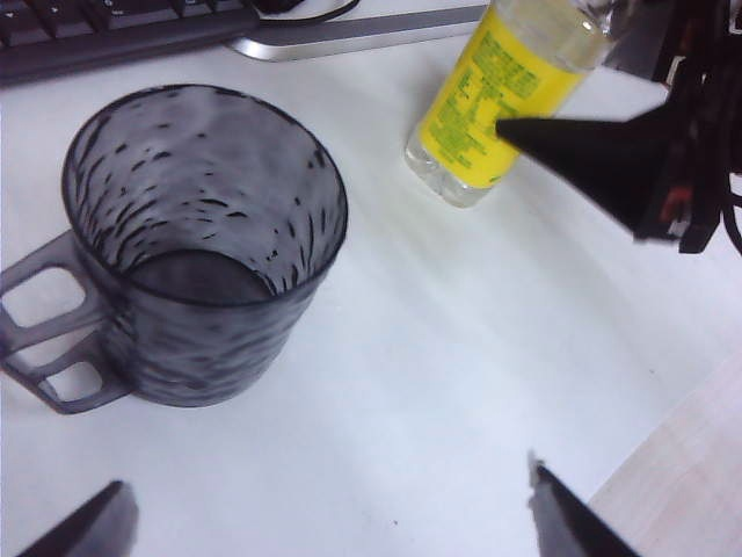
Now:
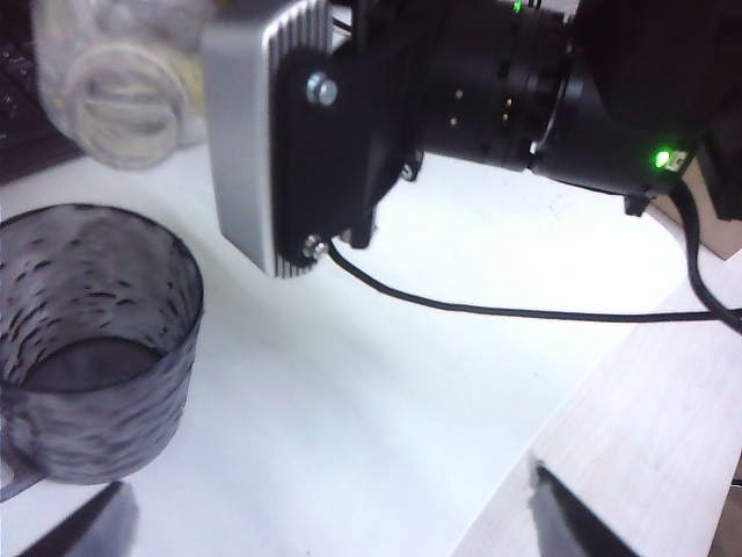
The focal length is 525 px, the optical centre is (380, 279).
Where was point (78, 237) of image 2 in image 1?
[206, 130]
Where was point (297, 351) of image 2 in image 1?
[400, 301]
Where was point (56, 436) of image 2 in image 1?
[159, 349]
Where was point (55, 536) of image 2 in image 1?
on the gripper
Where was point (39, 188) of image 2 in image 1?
[150, 78]
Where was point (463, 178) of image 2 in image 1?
hidden
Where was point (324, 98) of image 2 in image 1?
out of view
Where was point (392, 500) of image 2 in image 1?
[487, 483]
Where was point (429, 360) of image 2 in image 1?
[538, 336]
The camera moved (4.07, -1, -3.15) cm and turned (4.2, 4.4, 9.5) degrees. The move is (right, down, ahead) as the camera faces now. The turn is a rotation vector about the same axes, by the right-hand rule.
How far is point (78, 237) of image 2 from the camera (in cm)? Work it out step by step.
In image 1: (206, 130)
Lens distortion: small
Without the rotation = (206, 130) rotated by (-4.2, -4.4, -9.5) degrees = (144, 201)
Shift in x = 144 - 78 = 66 px
Pixels from centre = 144 - 380 = -236 px
Depth = (focal length * move right - pixels from centre * move ahead) / shift = (525 * 4.07 - (-236) * (-3.15)) / 66 = (2136.75 - 743.4) / 66 = 1393.35 / 66 = 21.1 cm
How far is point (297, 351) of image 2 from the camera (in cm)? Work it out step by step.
In image 1: (400, 301)
Lens distortion: small
Without the rotation = (400, 301) rotated by (-4.2, -4.4, -9.5) degrees = (366, 339)
Shift in x = 366 - 297 = 69 px
Pixels from centre = 366 - 380 = -14 px
Depth = (focal length * move right - pixels from centre * move ahead) / shift = (525 * 4.07 - (-14) * (-3.15)) / 69 = (2136.75 - 44.1) / 69 = 2092.65 / 69 = 30.3 cm
